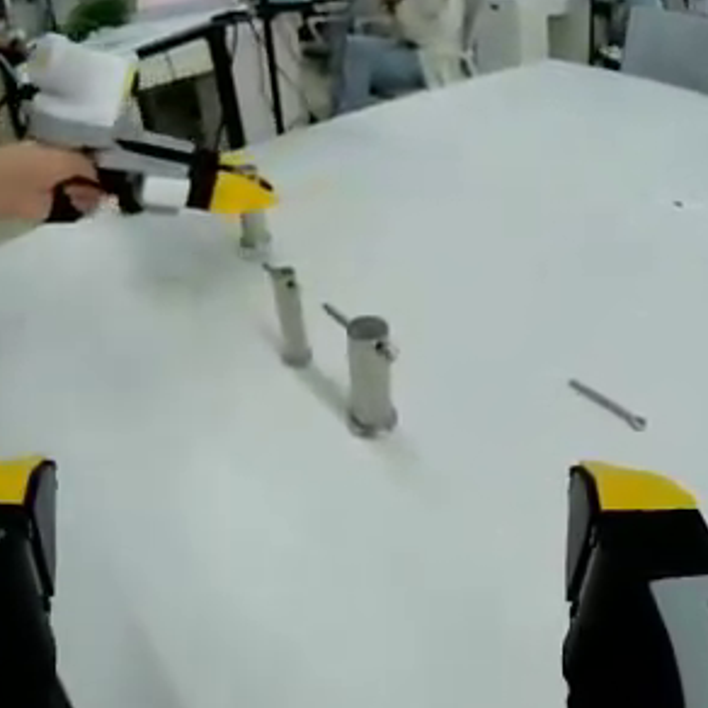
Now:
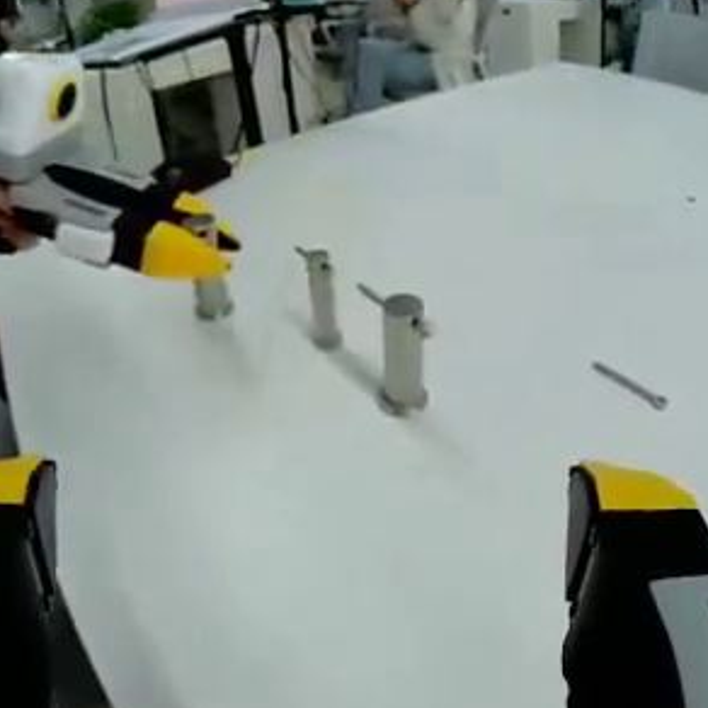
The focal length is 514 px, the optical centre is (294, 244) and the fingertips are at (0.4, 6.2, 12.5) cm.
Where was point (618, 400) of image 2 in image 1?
[596, 419]
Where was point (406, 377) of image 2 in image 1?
[374, 398]
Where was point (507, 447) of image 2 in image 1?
[481, 468]
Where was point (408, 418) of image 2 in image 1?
[377, 439]
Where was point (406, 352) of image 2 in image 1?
[372, 375]
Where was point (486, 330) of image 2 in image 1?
[460, 346]
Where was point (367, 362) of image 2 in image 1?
[335, 383]
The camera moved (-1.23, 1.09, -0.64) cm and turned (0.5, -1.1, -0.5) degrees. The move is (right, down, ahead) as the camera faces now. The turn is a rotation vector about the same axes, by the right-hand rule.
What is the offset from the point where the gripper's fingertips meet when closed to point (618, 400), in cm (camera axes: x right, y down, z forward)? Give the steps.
Same point in image 1: (596, 419)
Lens distortion: significant, but it mostly cancels in the depth
With the camera's turn undone = (596, 419) rotated by (-0.5, 1.1, 0.5) degrees = (609, 429)
Parallax in y = 429 - 400 = 29 px
Pixels from centre = 429 - 244 = 185 px
Depth = (focal length * move down - pixels from centre * move ahead) / parallax = (514 * 1.09 - 185 * (-0.64)) / 29 = (560.26 - (-118.4)) / 29 = 678.66 / 29 = 23.4 cm
Right of the camera ~ 17.9 cm
Down from the camera ~ 8.7 cm
Offset = (right, down, depth) - fingertips = (17.9, 8.7, 23.4) - (0.4, 6.2, 12.5) = (17.5, 2.5, 10.9) cm
Between the fingers? no
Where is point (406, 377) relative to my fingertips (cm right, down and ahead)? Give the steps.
Same point in image 1: (374, 398)
Lens distortion: small
With the camera's turn undone = (374, 398) rotated by (-0.5, 1.1, 0.5) degrees = (383, 404)
Parallax in y = 404 - 377 = 27 px
Pixels from centre = 404 - 244 = 160 px
Depth = (focal length * move down - pixels from centre * move ahead) / parallax = (514 * 1.09 - 160 * (-0.64)) / 27 = (560.26 - (-102.4)) / 27 = 662.66 / 27 = 24.5 cm
Right of the camera ~ 5.5 cm
Down from the camera ~ 6.6 cm
Offset = (right, down, depth) - fingertips = (5.5, 6.6, 24.5) - (0.4, 6.2, 12.5) = (5.1, 0.4, 12.0) cm
Between the fingers? no
